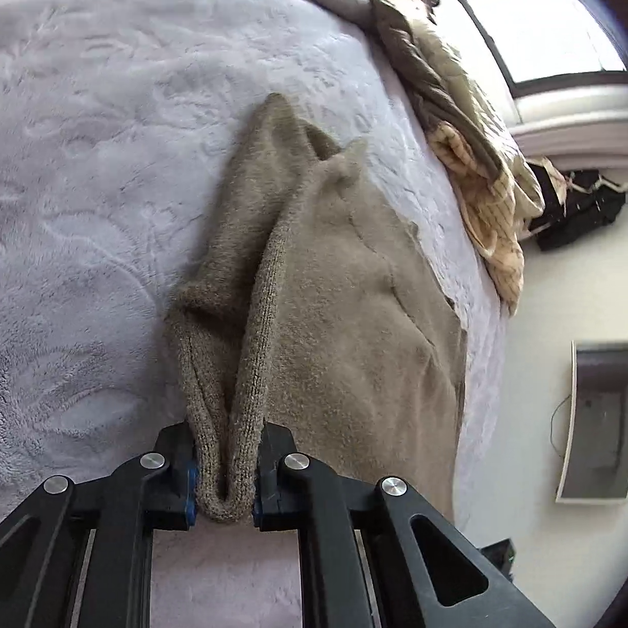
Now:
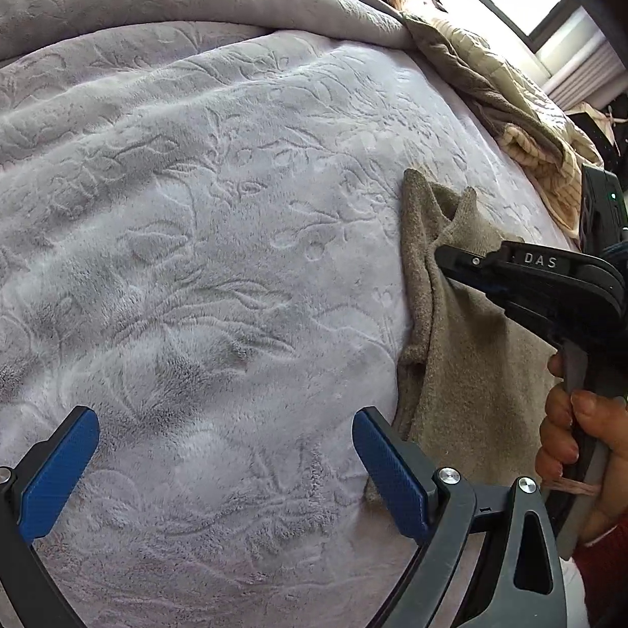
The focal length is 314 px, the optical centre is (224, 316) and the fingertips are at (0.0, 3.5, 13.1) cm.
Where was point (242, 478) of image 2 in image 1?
out of view
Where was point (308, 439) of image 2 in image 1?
out of view
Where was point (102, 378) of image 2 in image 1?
out of view
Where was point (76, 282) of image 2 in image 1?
out of view
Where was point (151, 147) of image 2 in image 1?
out of view
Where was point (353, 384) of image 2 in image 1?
[67, 311]
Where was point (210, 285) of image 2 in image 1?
out of view
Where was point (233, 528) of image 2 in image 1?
out of view
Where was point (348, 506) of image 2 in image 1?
[56, 469]
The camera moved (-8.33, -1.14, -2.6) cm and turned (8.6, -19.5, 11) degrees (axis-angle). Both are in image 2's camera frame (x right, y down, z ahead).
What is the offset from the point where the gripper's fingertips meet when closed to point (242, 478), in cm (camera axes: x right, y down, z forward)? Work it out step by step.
Same point in image 1: out of view, so can't triangulate
Depth by eye ≈ 12.2 cm
Right of the camera ≈ 0.7 cm
Down from the camera ≈ 7.0 cm
Offset = (right, down, depth) − fingertips = (0.7, 7.0, 12.2) − (0.0, 3.5, 13.1) = (0.7, 3.5, -0.9) cm
Between the fingers? no
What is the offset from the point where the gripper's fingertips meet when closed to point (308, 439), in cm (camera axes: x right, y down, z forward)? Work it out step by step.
Same point in image 1: out of view, so can't triangulate
Depth by eye ≈ 13.4 cm
Right of the camera ≈ 3.9 cm
Down from the camera ≈ 5.7 cm
Offset = (right, down, depth) − fingertips = (3.9, 5.7, 13.4) − (0.0, 3.5, 13.1) = (3.9, 2.2, 0.3) cm
Between the fingers? no
